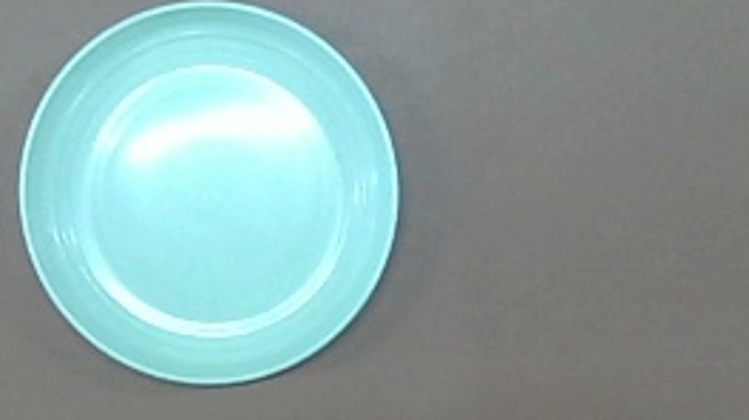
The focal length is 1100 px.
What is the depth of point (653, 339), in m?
0.599
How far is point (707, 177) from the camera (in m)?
0.588
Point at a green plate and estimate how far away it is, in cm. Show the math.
Location: (208, 197)
Edges: (209, 4), (209, 384)
Span in the image = 384 - 4 = 380 px
Actual span: about 19.6 cm
Distance = focal length * actual span / span in the image = 1100 * 19.6 / 380 = 56.7 cm
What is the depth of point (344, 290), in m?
0.581
